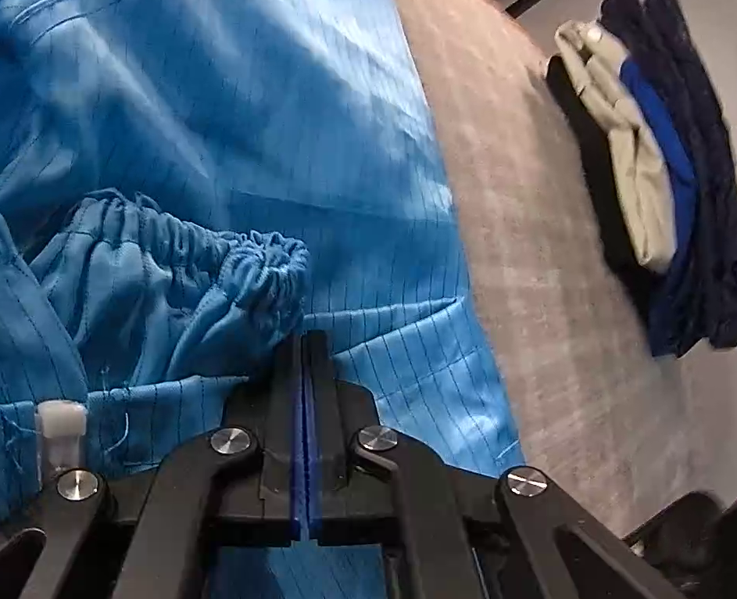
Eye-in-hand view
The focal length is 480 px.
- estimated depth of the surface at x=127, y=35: 8.8 centimetres.
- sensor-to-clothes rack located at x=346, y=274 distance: Not in this picture.
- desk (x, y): x=519, y=213
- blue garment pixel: x=144, y=57
